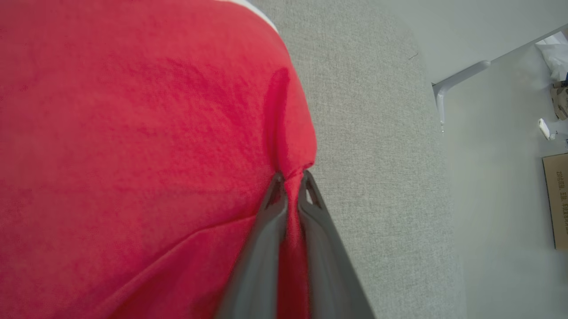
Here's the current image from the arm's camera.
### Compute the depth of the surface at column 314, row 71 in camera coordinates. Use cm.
Around 17.0 centimetres.

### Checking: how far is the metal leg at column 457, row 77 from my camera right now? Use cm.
72.8 centimetres from the camera.

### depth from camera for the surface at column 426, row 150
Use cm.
About 21.8 centimetres from the camera.

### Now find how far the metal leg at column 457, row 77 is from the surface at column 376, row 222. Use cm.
~83.4 centimetres

